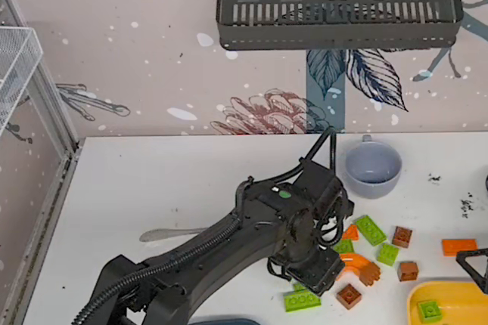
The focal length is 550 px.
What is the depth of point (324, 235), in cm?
80.1
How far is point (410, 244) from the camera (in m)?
1.051
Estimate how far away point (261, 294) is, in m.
0.992
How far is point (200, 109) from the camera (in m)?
1.242
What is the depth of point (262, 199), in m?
0.668
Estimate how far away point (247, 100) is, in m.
1.234
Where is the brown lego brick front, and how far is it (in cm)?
(348, 295), 96.8 cm
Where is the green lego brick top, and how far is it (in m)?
(368, 226), 1.084 m
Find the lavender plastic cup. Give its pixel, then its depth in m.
(373, 168), 1.135 m
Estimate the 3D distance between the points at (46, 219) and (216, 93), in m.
0.453
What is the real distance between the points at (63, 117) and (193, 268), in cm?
85.0
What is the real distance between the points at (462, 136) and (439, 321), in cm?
49.6
